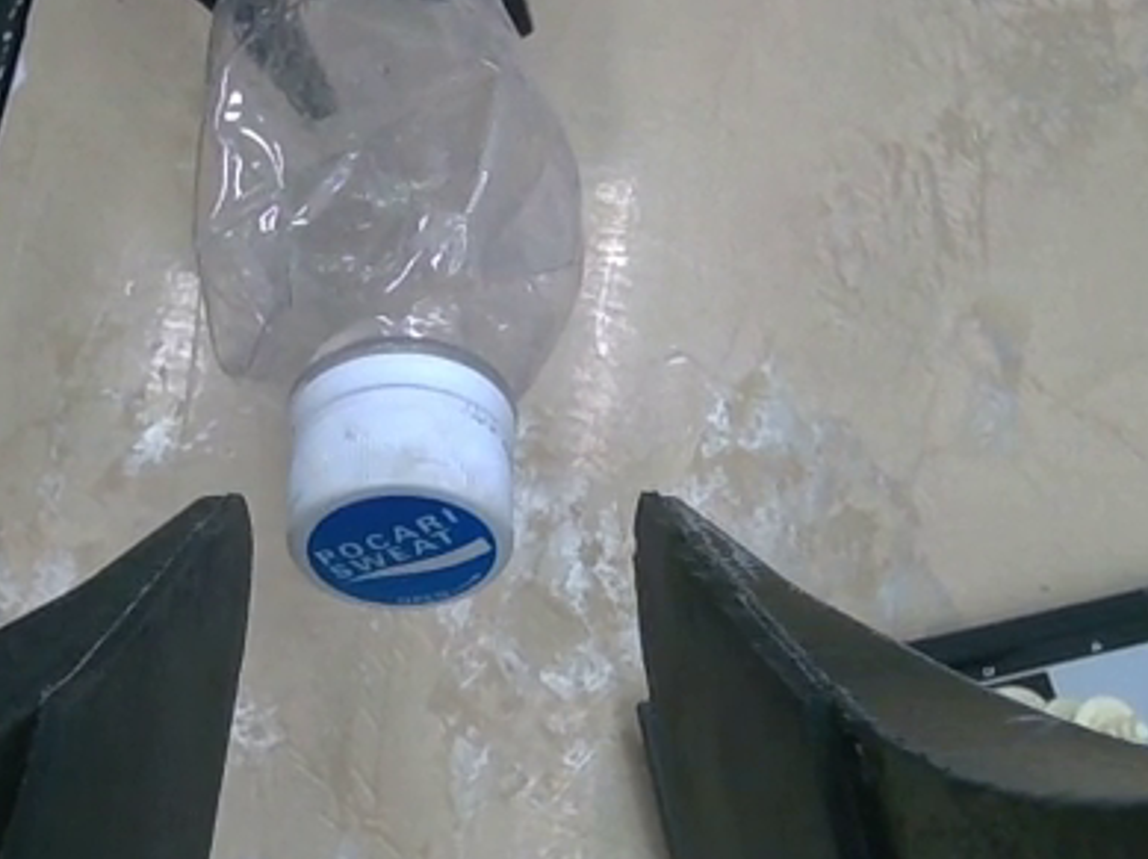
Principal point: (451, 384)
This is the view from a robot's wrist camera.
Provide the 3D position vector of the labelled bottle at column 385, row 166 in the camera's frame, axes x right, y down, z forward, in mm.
(-10, -32, 170)
